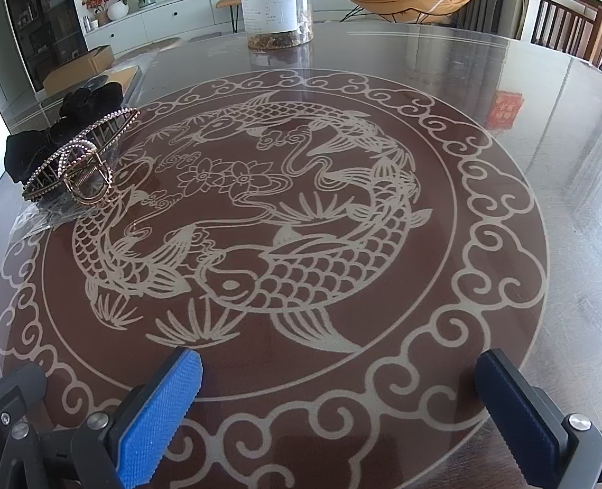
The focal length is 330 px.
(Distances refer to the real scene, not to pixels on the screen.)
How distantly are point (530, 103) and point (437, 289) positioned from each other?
243 millimetres

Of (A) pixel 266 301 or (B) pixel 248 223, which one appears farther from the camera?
(B) pixel 248 223

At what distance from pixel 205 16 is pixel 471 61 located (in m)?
2.570

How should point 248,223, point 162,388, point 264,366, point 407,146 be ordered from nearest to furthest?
point 162,388 → point 264,366 → point 248,223 → point 407,146

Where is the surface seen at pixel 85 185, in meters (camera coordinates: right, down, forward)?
(-0.159, -0.044, 0.198)

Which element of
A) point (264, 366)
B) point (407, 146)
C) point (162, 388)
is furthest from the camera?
point (407, 146)

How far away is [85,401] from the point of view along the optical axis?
0.105m

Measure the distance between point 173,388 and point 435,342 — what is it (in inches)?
3.71

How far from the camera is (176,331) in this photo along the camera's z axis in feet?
0.407

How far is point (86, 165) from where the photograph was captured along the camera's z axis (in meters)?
0.163

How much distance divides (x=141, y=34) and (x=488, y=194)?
9.762 ft

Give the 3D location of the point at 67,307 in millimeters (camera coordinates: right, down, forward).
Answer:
(-123, 31, 135)

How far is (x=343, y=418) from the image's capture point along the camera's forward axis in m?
0.098

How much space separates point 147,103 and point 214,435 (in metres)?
0.291

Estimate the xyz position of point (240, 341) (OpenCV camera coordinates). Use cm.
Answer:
(-2.4, 3.7, 11.9)

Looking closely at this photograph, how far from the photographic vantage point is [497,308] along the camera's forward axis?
0.116 meters

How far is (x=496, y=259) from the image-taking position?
131mm

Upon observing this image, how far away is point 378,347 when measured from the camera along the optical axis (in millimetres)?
113

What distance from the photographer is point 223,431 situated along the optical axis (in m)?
0.098

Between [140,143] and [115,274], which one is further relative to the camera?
[140,143]

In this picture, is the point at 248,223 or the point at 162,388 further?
the point at 248,223

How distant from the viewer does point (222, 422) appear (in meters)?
0.100

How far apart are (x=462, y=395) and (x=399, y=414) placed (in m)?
0.025
